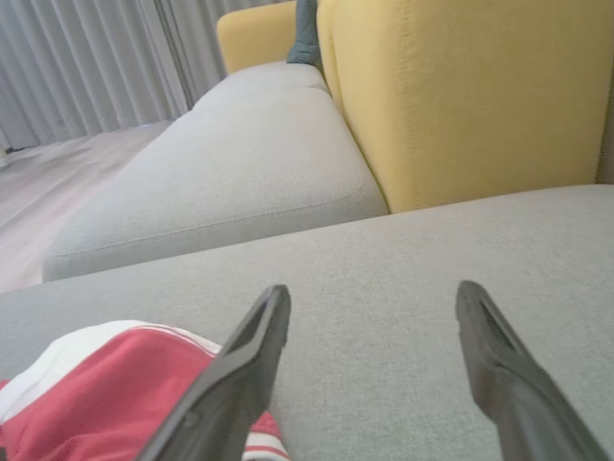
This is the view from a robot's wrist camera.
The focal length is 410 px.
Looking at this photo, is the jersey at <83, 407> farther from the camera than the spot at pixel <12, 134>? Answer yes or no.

no

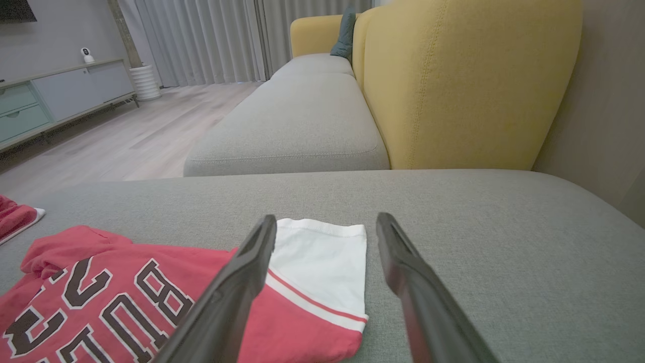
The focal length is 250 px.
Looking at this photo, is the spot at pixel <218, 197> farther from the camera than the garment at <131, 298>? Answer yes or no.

yes

